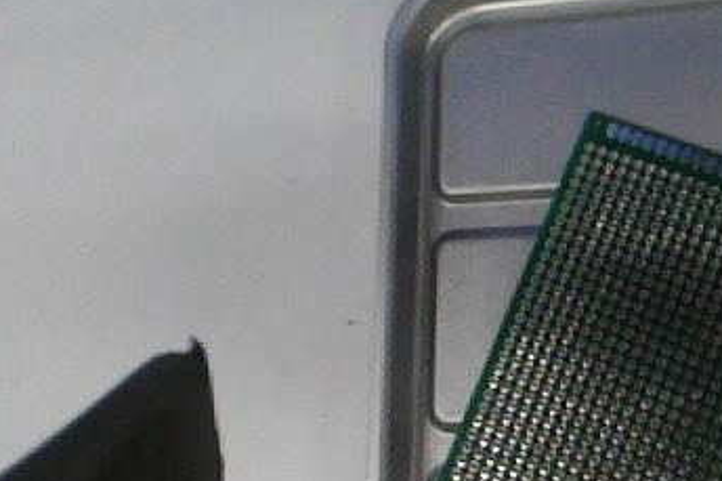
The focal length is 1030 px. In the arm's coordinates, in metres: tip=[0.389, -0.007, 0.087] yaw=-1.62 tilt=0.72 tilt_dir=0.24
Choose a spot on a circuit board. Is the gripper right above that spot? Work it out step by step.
Circuit board: at (668, 379)
Spot straight below the gripper: (639, 440)
Gap right in the image ~ 0.006 m
Gap up in the image ~ 0.010 m
Image right, in the arm's axes = (cos(yaw), sin(yaw)) = (cos(-1.62), sin(-1.62)) = (-0.049, -0.999)
Image up, in the arm's axes = (-sin(yaw), cos(yaw)) = (0.999, -0.049)
Move = gap right * image right + gap up * image up = 0.006 * (-0.049, -0.999) + 0.010 * (0.999, -0.049) = (0.010, -0.006) m
Target = tip + move = (0.389, -0.007) + (0.010, -0.006) = (0.399, -0.013) m
Length of the move = sqrt(0.010**2 + (-0.006)**2) = 0.012 m
Lined up (within 0.02 m)? 0.012 < 0.02, so yes
